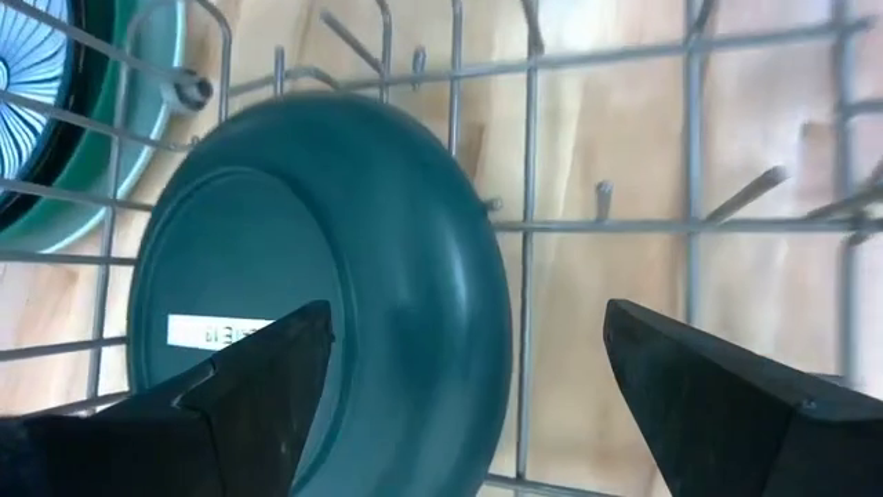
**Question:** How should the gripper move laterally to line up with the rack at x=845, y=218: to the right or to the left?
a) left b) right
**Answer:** b) right

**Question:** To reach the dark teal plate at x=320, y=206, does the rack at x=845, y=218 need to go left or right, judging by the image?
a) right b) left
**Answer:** b) left

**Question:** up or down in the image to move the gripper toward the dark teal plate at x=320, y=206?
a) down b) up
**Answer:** b) up

